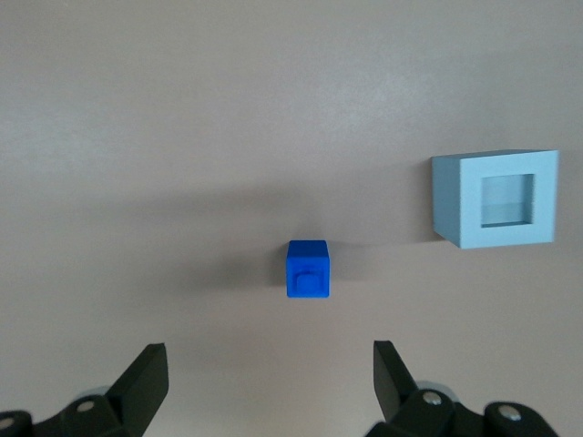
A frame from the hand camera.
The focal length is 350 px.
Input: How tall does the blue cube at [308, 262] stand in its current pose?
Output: roughly 7.9 centimetres
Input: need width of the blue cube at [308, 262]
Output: roughly 4.6 centimetres
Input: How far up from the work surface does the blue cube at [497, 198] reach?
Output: roughly 7.8 centimetres
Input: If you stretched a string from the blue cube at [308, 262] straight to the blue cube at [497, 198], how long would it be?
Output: roughly 20.1 centimetres
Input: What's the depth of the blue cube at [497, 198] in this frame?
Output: roughly 34.7 centimetres
